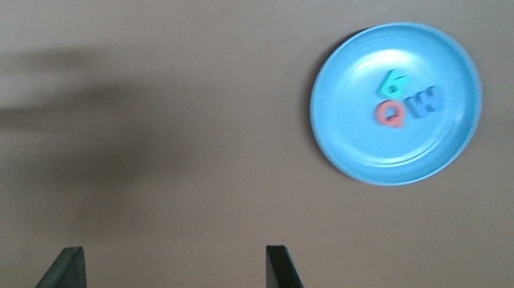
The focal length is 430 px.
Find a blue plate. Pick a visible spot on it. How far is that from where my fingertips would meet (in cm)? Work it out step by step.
Where the fingertips would meet: pixel (175, 261), depth ~ 16.4 cm
Blue plate: pixel (395, 103), depth ~ 52.0 cm
Forward = object depth - fingertip depth = 52.0 - 16.4 = 35.6 cm
Right of the fingertips ~ 24.6 cm
Down from the fingertips ~ -6.3 cm
Total distance = sqrt(forward**2 + right**2 + down**2) = sqrt(35.6**2 + 24.6**2 + (-6.3)**2) = 43.7 cm
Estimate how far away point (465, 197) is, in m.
0.54
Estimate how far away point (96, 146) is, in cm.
56.9
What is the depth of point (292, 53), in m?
0.53
